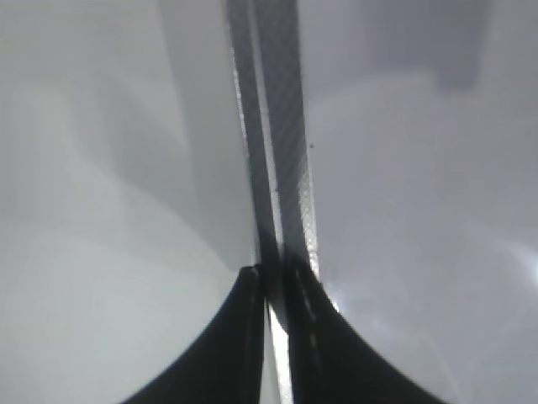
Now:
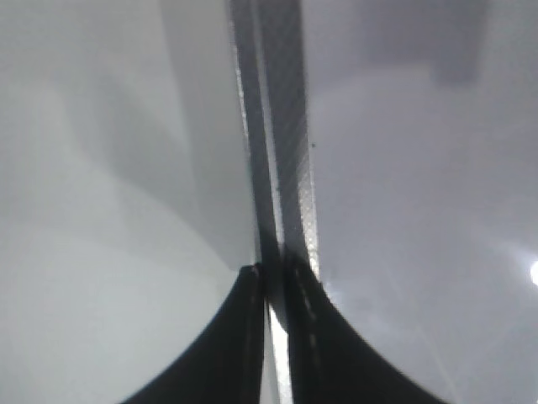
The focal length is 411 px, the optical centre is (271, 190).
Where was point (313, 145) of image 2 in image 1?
[311, 146]
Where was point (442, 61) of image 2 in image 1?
[439, 65]
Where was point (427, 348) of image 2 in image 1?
[429, 352]
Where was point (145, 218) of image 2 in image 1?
[148, 222]
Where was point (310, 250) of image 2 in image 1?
[310, 251]
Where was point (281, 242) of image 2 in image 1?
[280, 243]
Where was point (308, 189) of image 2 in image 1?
[307, 190]
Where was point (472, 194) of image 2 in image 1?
[471, 196]
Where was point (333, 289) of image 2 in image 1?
[333, 289]
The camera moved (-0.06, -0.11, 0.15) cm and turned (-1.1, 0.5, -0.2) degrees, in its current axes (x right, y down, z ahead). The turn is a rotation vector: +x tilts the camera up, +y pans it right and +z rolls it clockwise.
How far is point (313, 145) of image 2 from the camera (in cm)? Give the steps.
In image 1: (311, 146)
Lens distortion: small
Corrected for the turn = (311, 146) rotated by (1.1, -0.5, 0.2) degrees = (308, 138)
Parallax in y = 138 - 145 = -7 px, too small to triangulate
Depth by eye ≈ 10.8 cm
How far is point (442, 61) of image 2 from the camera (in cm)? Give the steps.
In image 1: (439, 65)
Lens distortion: small
Corrected for the turn = (439, 65) rotated by (1.1, -0.5, 0.2) degrees = (436, 57)
Parallax in x = 436 - 442 = -6 px, too small to triangulate
Depth by eye ≈ 10.0 cm
